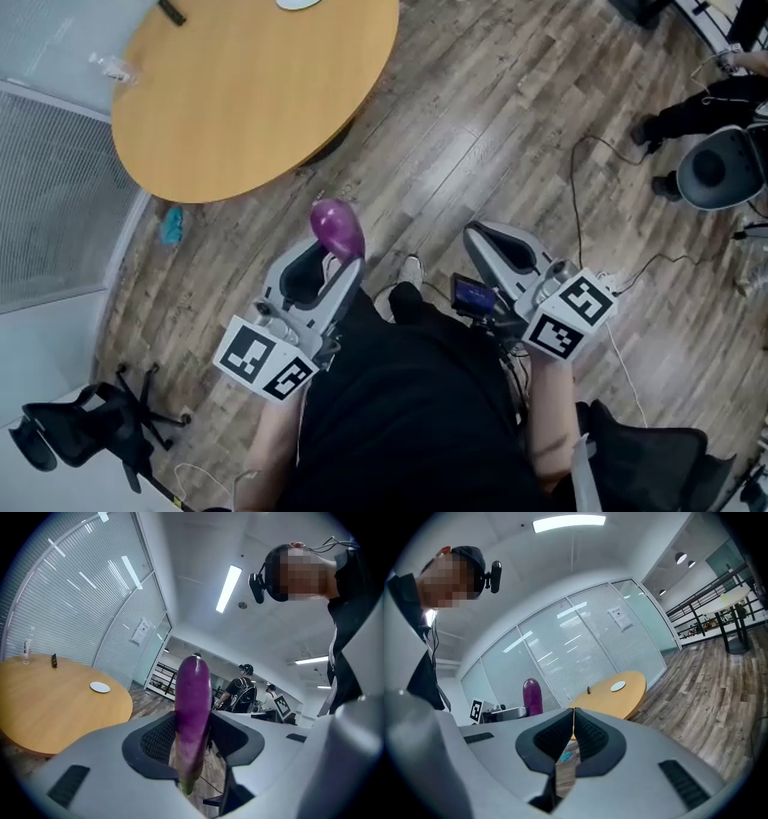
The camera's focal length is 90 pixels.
(1) I'd like the distance from the camera to point (220, 680).
Solution: 4.61 m
(2) I want to know how far the eggplant at (192, 716) is from the camera.
Solution: 0.09 m
(3) Could you tell me how far apart the eggplant at (192, 716) and point (227, 658) really are?
Solution: 3.31 m
(4) quick q: point (177, 622) under 7.5 m from the cam?
Solution: yes
(5) What depth does the camera see point (162, 708) at?
Solution: 2.15 m
(6) is point (131, 696) closer than 1.5 m to the camera
Solution: no
